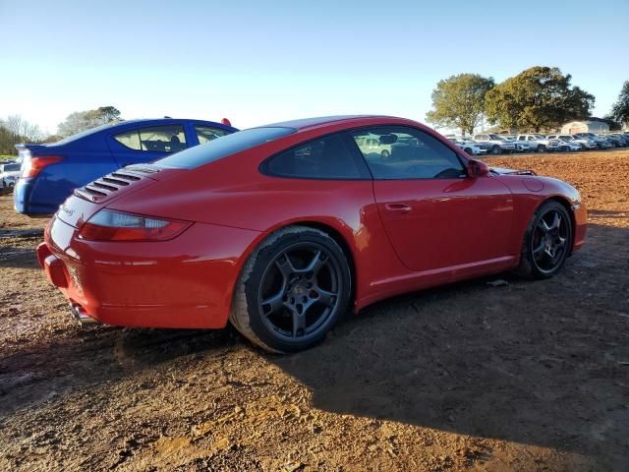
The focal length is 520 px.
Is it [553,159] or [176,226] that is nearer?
[176,226]

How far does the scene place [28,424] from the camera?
89.4 inches

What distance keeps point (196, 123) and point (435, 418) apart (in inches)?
207

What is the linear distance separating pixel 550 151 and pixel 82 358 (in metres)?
46.3

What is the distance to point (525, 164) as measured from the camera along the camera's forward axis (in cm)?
2284

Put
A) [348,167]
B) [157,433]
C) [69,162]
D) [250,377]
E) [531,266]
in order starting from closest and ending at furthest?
[157,433]
[250,377]
[348,167]
[531,266]
[69,162]

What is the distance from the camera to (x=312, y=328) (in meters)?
2.97

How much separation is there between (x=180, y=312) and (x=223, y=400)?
50cm

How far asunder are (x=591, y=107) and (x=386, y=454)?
85.2 metres

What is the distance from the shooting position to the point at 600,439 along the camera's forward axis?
2059mm

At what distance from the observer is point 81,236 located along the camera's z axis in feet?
8.67

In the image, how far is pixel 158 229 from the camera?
2543mm

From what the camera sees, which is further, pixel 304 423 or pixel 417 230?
pixel 417 230

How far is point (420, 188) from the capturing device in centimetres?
341

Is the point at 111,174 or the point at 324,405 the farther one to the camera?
the point at 111,174

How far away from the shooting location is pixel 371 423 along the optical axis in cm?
222

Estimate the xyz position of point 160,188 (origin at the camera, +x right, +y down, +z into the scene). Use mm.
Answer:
(-808, -250, 2719)

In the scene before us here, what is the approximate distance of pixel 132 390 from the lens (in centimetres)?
253

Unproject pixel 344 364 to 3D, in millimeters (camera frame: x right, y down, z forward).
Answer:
(160, 684, 2760)

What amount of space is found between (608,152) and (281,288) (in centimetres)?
3824

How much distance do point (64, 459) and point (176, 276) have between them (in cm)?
91

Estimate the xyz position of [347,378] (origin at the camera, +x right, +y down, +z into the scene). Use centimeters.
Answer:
(17, 72, 261)

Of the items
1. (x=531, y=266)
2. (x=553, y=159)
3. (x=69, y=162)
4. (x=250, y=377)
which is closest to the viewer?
(x=250, y=377)
